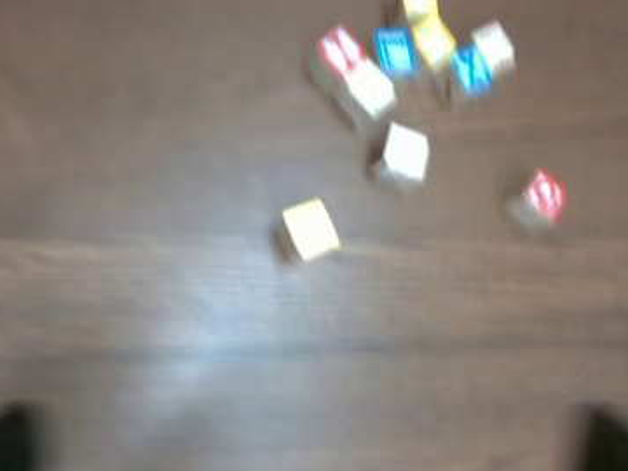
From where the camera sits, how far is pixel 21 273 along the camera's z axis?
1.149 feet

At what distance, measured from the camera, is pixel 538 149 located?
48.9 centimetres

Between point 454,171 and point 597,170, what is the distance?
0.143m

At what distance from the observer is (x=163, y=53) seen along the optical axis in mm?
409

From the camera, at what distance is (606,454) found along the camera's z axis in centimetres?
8.2

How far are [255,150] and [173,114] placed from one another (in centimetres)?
6.4

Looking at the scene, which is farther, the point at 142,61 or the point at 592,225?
the point at 592,225

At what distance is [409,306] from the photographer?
42.2 centimetres

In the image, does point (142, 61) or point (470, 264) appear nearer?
point (142, 61)

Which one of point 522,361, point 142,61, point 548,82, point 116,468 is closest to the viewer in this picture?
point 116,468

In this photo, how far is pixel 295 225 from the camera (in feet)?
1.240

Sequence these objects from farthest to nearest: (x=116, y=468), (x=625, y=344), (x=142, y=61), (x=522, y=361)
1. (x=625, y=344)
2. (x=522, y=361)
3. (x=142, y=61)
4. (x=116, y=468)

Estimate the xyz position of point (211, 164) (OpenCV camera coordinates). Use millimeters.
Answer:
(-73, -50, 402)

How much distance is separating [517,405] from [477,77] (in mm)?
254

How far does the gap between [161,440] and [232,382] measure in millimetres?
56

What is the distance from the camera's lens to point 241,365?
1.239 ft

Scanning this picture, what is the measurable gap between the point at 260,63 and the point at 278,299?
0.180 metres

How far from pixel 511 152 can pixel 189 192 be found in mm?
271

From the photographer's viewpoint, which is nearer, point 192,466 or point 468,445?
point 192,466

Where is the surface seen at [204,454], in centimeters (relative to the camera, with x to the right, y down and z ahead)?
(-7.0, 13.9, 35.9)

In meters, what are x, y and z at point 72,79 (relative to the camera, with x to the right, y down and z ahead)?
(-0.168, -0.108, 0.386)

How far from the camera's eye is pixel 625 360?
46.7 centimetres

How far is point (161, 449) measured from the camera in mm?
352
